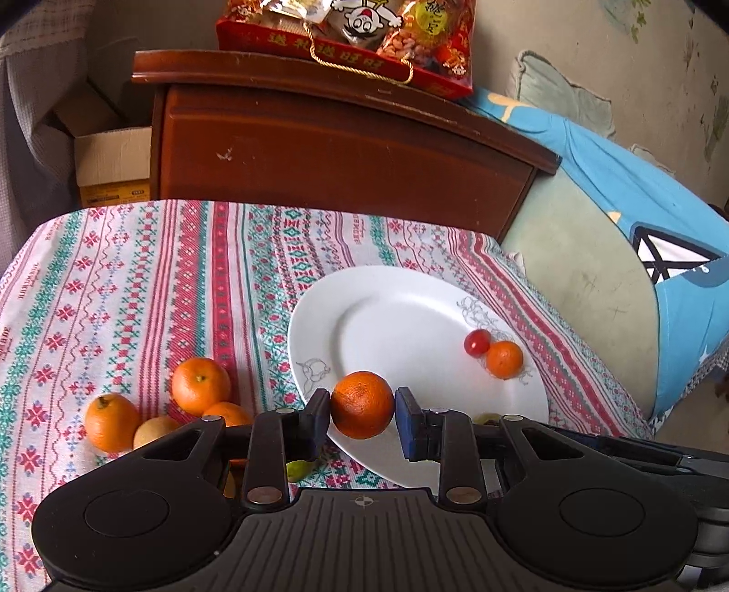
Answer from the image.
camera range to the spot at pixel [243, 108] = 243 mm
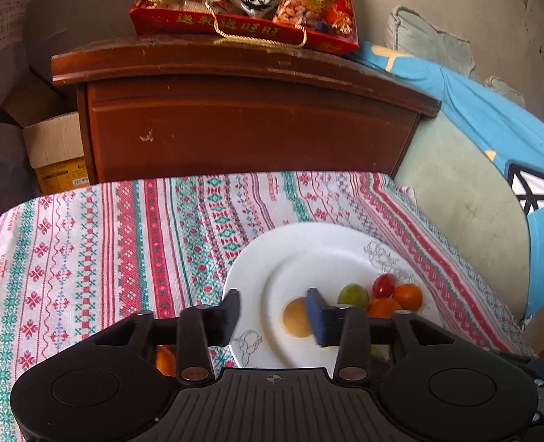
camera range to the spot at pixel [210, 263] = 230 mm
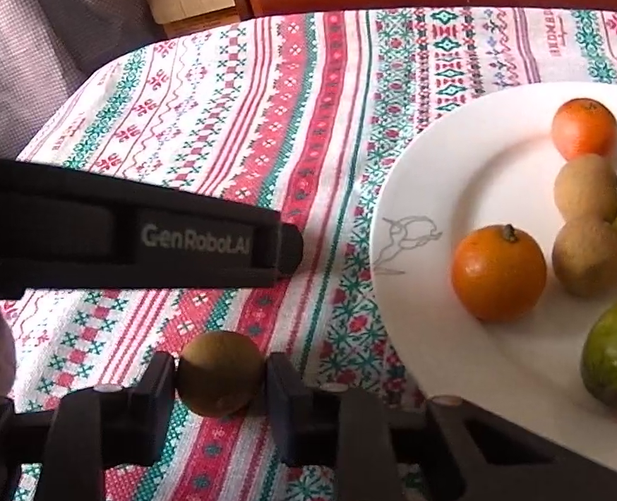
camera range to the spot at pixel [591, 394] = 134 mm
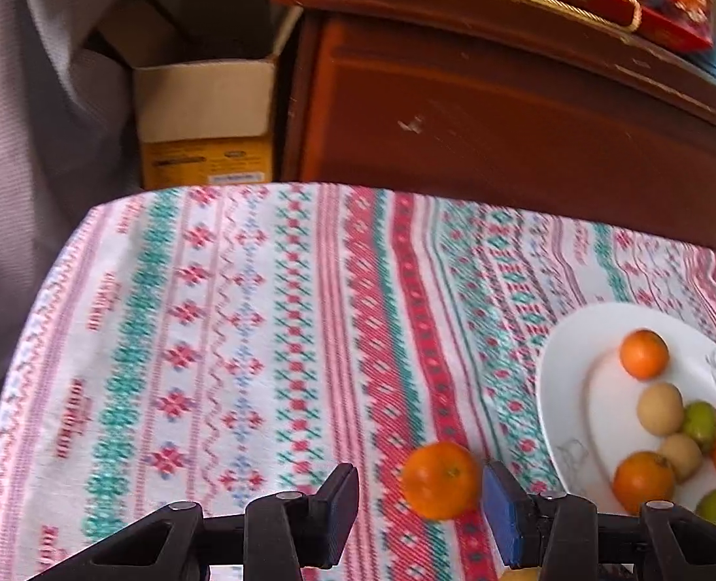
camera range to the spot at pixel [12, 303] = 377 mm
